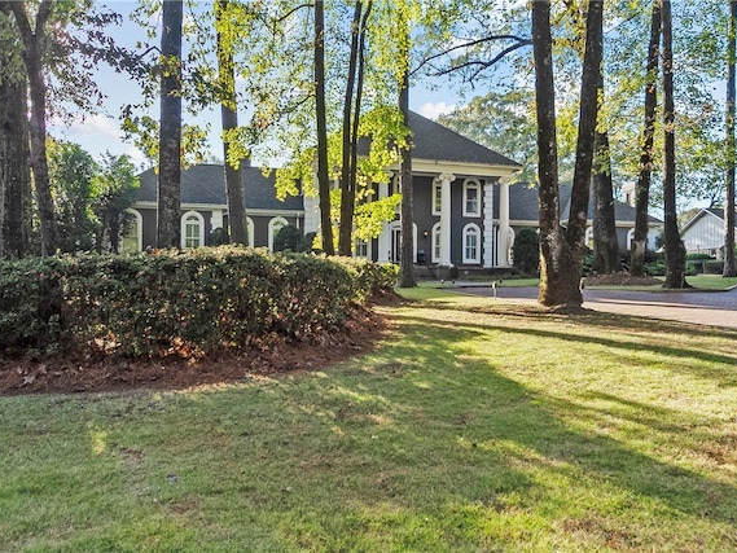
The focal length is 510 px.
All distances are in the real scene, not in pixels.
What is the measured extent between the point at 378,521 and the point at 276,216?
27.4m

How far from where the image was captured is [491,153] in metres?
29.4

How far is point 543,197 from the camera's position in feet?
30.8

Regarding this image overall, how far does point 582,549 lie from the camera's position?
2.05 meters

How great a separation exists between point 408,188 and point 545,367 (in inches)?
523

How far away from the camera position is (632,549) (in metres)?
2.05

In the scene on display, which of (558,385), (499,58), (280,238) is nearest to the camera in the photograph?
(558,385)

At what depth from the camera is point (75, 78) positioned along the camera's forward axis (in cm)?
1317

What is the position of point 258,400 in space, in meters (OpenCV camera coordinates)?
(-0.91, 1.03, 4.25)

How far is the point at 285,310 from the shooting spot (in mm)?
6143

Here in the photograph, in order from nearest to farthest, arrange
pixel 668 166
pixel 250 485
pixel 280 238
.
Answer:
1. pixel 250 485
2. pixel 668 166
3. pixel 280 238

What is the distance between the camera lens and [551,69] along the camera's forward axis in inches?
373

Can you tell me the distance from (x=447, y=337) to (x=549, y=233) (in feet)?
10.9

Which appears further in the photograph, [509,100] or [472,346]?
[509,100]

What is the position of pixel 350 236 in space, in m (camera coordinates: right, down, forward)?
(-0.47, -1.05, 13.28)

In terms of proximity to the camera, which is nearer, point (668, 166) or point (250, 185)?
point (668, 166)

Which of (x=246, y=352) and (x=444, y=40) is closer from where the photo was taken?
(x=246, y=352)

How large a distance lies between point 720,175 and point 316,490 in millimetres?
19422

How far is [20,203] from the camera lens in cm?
1177

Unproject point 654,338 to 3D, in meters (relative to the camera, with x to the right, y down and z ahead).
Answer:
(3.83, 0.83, 6.69)

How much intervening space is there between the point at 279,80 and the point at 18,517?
12434 millimetres

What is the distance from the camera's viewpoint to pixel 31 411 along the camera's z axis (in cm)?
393

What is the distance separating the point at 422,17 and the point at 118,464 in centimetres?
1299
